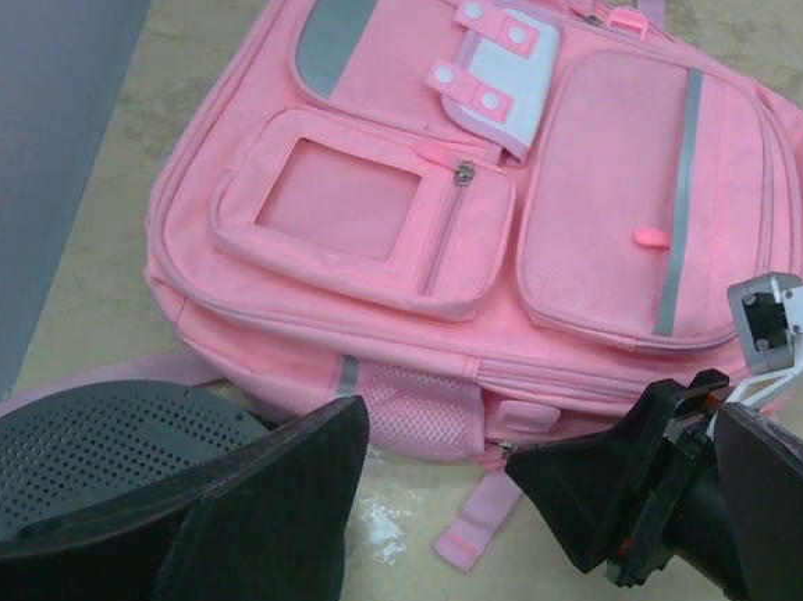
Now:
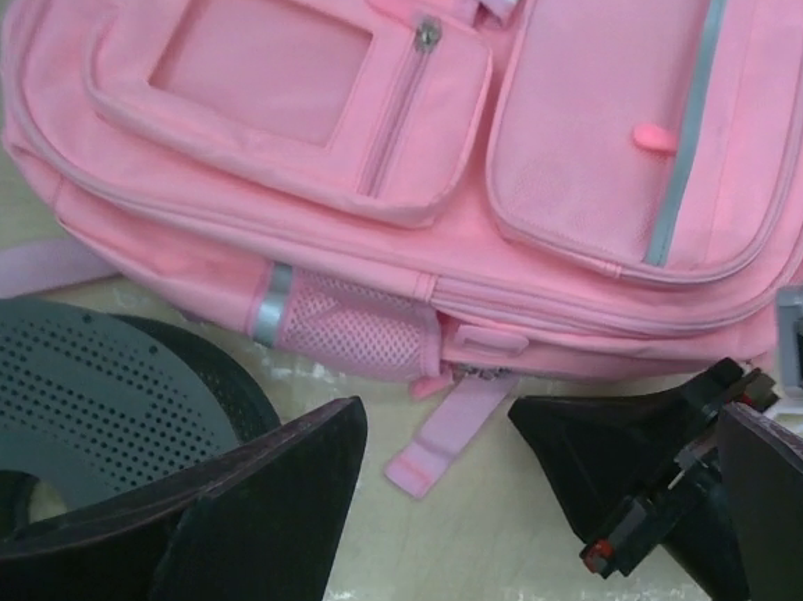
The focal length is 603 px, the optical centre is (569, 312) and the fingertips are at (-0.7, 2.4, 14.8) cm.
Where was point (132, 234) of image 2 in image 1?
[234, 343]
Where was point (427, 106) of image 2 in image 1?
[466, 226]
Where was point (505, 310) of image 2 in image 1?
[539, 381]
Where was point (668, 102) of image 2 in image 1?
[659, 209]
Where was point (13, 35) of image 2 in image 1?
[159, 199]
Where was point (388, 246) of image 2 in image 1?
[440, 337]
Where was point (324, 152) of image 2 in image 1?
[387, 265]
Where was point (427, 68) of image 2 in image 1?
[465, 198]
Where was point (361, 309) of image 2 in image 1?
[416, 395]
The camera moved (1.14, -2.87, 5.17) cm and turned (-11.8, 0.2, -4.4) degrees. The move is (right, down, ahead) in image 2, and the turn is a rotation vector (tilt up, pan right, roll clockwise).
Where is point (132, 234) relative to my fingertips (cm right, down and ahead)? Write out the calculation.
Same point in image 1: (234, 343)
Lens distortion: small
With the camera's turn undone = (234, 343) rotated by (11.8, -0.2, 4.4) degrees = (230, 192)
Disparity in x = 230 - 132 = 98 px
Pixels from centre = 230 - 569 = -339 px
Depth = (focal length * move right - pixels from centre * move ahead) / disparity = (603 * 1.14 - (-339) * 5.17) / 98 = (687.42 - (-1752.63)) / 98 = 2440.05 / 98 = 24.9 cm
Right of the camera ~ -18.3 cm
Down from the camera ~ -3.3 cm
Offset = (right, down, depth) - fingertips = (-18.3, -3.3, 24.9) - (-0.7, 2.4, 14.8) = (-17.6, -5.7, 10.1) cm
Between the fingers? no
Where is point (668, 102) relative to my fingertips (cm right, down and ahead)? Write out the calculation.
Same point in image 1: (659, 209)
Lens distortion: small
With the camera's turn undone = (659, 209) rotated by (11.8, -0.2, 4.4) degrees = (675, 83)
Disparity in y = 83 - 102 = -19 px
Pixels from centre = 83 - 312 = -229 px
Depth = (focal length * move down - pixels from centre * move ahead) / disparity = (603 * (-2.87) - (-229) * 5.17) / (-19) = (-1730.61 - (-1183.93)) / (-19) = -546.68 / (-19) = 28.8 cm
Right of the camera = (x - centre x) * depth / focal length = (668 - 569) * 28.8 / 603 = 4.7 cm
Down from the camera = (y - centre y) * depth / focal length = (102 - 312) * 28.8 / 603 = -10.0 cm
Offset = (right, down, depth) - fingertips = (4.7, -10.0, 28.8) - (-0.7, 2.4, 14.8) = (5.4, -12.4, 14.0) cm
Between the fingers? no
